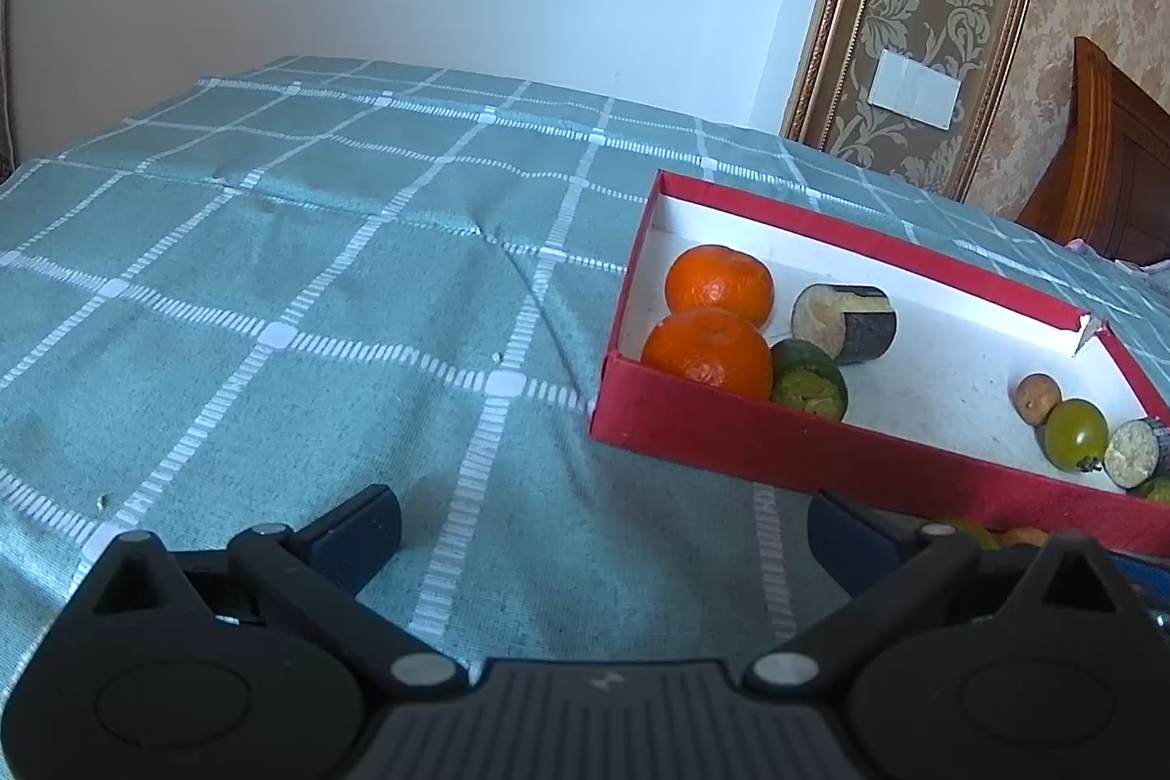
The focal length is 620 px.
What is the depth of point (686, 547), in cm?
16.6
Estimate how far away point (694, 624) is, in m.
0.14
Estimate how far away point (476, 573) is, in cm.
14.5
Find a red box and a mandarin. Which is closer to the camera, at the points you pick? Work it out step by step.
Red box: pixel (979, 328), depth: about 32.9 cm
Mandarin: pixel (712, 346), depth: about 18.9 cm
Comparison: 18.9 < 32.9
Closer: mandarin
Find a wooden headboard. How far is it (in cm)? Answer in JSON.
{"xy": [1127, 185], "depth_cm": 92.7}
